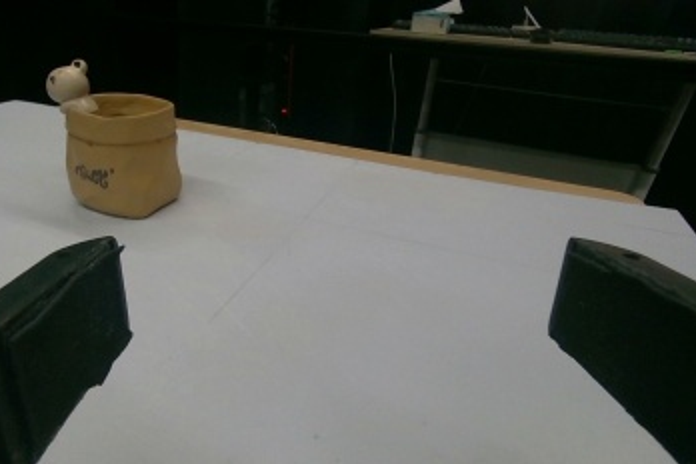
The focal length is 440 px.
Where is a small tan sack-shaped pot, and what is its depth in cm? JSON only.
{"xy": [123, 175], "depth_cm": 30.6}
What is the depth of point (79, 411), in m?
0.178
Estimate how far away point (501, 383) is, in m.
0.201
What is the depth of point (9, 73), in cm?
129.7
